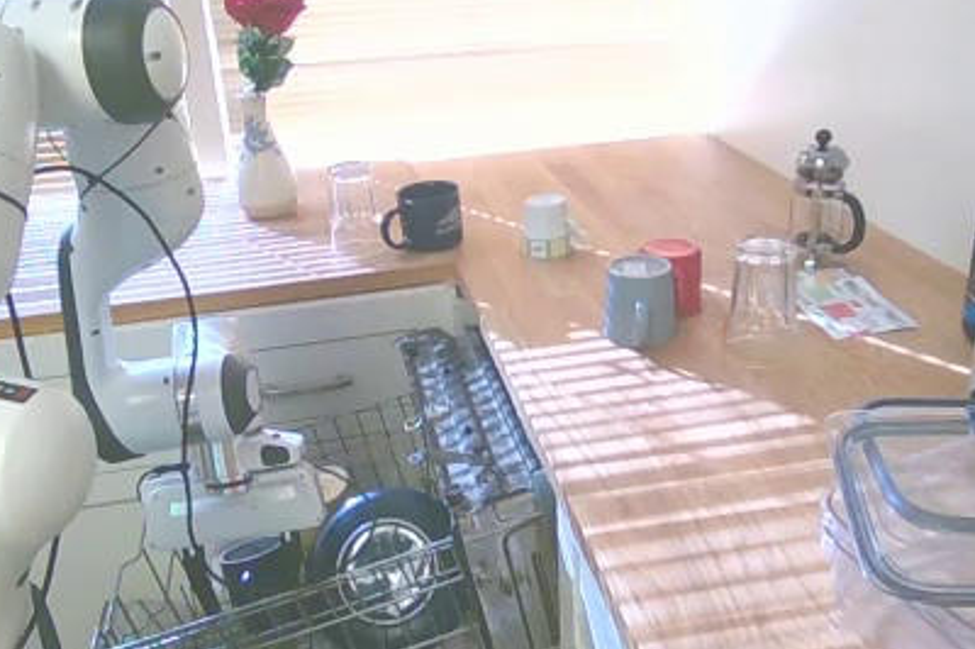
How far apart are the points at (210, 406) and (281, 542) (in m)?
0.224
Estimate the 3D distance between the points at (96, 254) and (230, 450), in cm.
29.2
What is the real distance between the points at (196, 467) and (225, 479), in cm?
3.5
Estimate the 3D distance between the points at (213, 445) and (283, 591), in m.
0.195
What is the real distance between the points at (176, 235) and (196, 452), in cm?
29.6
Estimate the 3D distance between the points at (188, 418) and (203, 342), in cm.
8.9
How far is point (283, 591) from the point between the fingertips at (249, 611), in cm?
5.0
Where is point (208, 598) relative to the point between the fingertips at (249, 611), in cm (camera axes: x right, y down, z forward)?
-4.3, -1.9, -1.6
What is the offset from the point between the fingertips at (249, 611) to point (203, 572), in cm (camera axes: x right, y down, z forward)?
-4.8, -5.1, -1.9
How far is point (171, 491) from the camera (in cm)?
107.1
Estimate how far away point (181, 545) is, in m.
1.083
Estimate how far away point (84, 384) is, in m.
0.923
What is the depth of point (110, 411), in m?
0.935
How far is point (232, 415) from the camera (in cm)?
96.6
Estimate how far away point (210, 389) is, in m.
0.955
